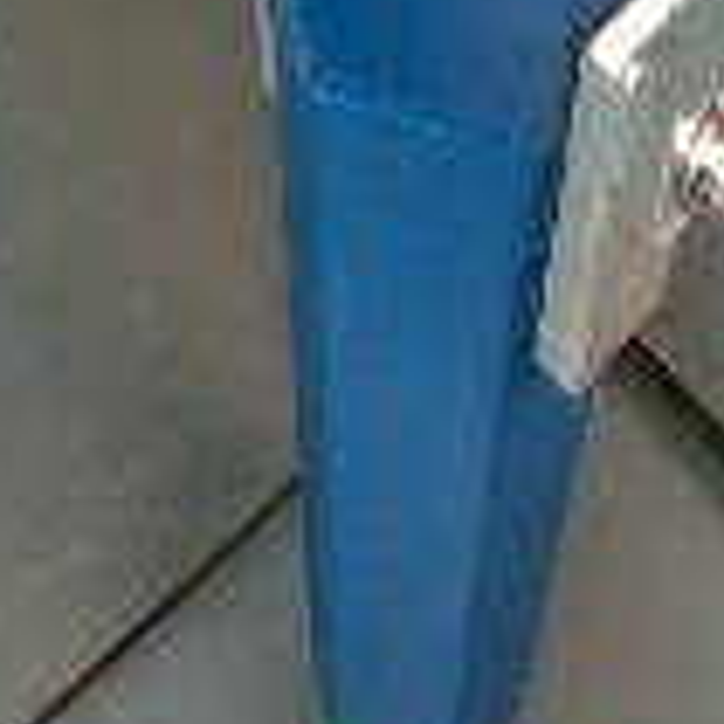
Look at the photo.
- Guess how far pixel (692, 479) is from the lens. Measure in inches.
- Around 10.8 in.
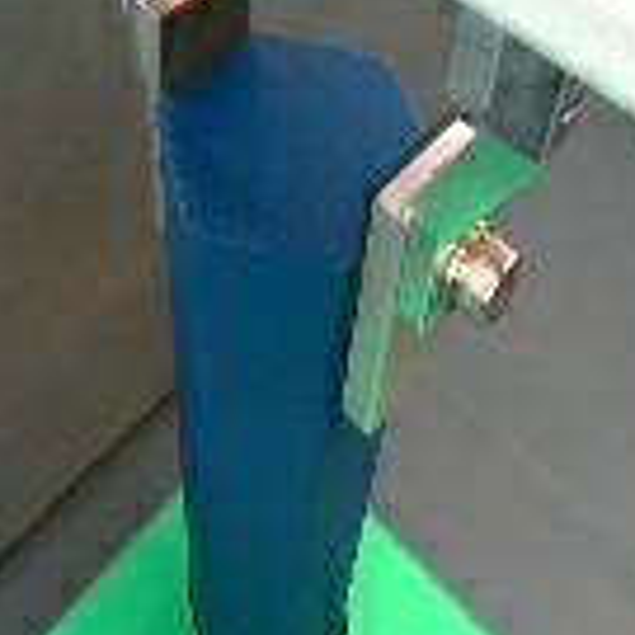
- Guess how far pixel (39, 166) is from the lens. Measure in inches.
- Around 11.5 in.
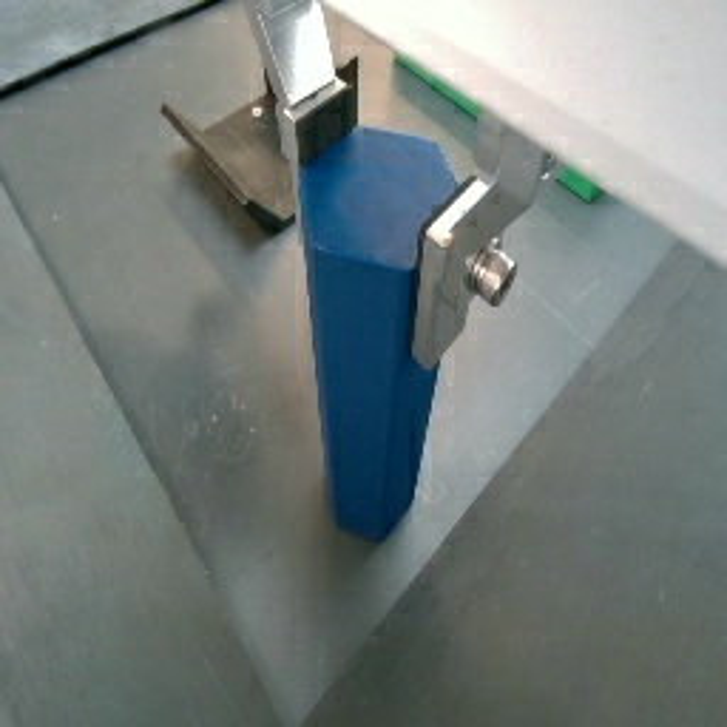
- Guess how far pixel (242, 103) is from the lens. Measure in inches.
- Around 16.4 in.
